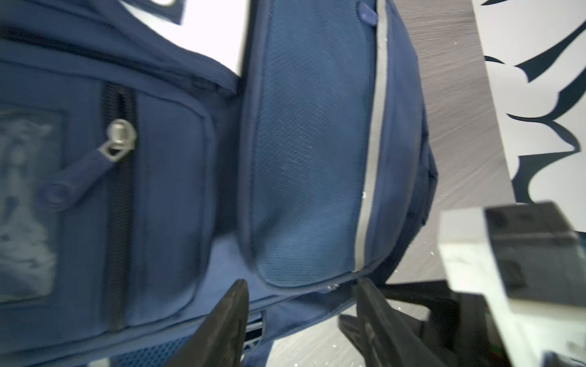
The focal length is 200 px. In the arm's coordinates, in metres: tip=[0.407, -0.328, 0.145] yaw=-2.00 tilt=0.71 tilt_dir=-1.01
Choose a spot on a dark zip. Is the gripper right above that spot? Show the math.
Dark zip: pixel (119, 107)
Where the gripper would land: (274, 272)
Gap right in the image ≈ -0.077 m
Gap up in the image ≈ 0.079 m
Image right, in the arm's axes = (cos(yaw), sin(yaw)) = (cos(-2.00), sin(-2.00)) = (-0.416, -0.909)
Image up, in the arm's axes = (-sin(yaw), cos(yaw)) = (0.909, -0.416)
Move = gap right × image right + gap up × image up = -0.077 × (-0.416, -0.909) + 0.079 × (0.909, -0.416) = (0.104, 0.037) m
New position = tip + move = (0.407, -0.328) + (0.104, 0.037) = (0.511, -0.291) m
Distance to move = √(0.104² + 0.037²) = 0.110 m
Lined up (within 0.02 m)? 0.110 ≥ 0.02, so no
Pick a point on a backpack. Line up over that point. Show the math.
Backpack: pixel (184, 177)
Where the gripper would land: (274, 272)
Gap right in the image ≈ -0.051 m
Gap up in the image ≈ 0.051 m
Image right, in the arm's axes = (cos(yaw), sin(yaw)) = (cos(-2.00), sin(-2.00)) = (-0.416, -0.909)
Image up, in the arm's axes = (-sin(yaw), cos(yaw)) = (0.909, -0.416)
Move = gap right × image right + gap up × image up = -0.051 × (-0.416, -0.909) + 0.051 × (0.909, -0.416) = (0.068, 0.025) m
New position = tip + move = (0.407, -0.328) + (0.068, 0.025) = (0.475, -0.303) m
Distance to move = √(0.068² + 0.025²) = 0.072 m
Already lined up (within 0.02 m)? 0.072 ≥ 0.02, so no
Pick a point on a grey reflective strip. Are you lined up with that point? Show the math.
Grey reflective strip: pixel (379, 97)
Where the gripper would land: (274, 272)
Gap right in the image ≈ 0.080 m
Gap up in the image ≈ 0.114 m
Image right, in the arm's axes = (cos(yaw), sin(yaw)) = (cos(-2.00), sin(-2.00)) = (-0.416, -0.909)
Image up, in the arm's axes = (-sin(yaw), cos(yaw)) = (0.909, -0.416)
Move = gap right × image right + gap up × image up = 0.080 × (-0.416, -0.909) + 0.114 × (0.909, -0.416) = (0.070, -0.120) m
New position = tip + move = (0.407, -0.328) + (0.070, -0.120) = (0.477, -0.448) m
Distance to move = √(0.070² + (-0.120)²) = 0.139 m
Lined up (within 0.02 m)? 0.139 ≥ 0.02, so no
